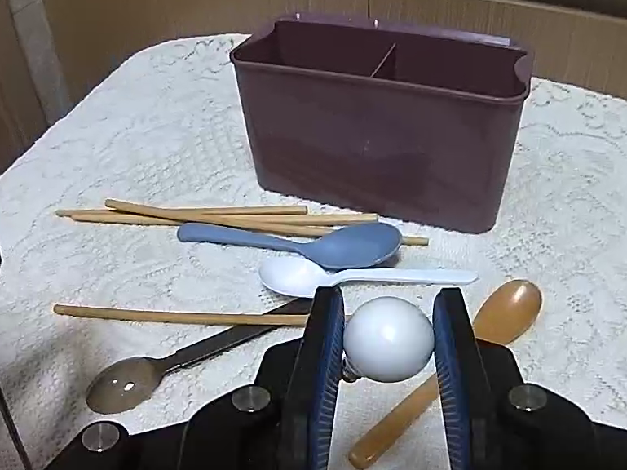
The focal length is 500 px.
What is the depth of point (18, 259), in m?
0.303
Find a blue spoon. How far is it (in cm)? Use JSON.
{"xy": [346, 246], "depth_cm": 31.5}
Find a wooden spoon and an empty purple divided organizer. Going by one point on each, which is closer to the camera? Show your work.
Wooden spoon: pixel (501, 307), depth ≈ 28.0 cm
Empty purple divided organizer: pixel (375, 139), depth ≈ 31.3 cm
Compare the depths: 28.0 < 31.3
Closer to the camera: wooden spoon
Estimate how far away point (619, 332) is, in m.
0.272
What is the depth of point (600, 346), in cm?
26.5
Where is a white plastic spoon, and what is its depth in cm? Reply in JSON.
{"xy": [302, 276], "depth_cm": 30.7}
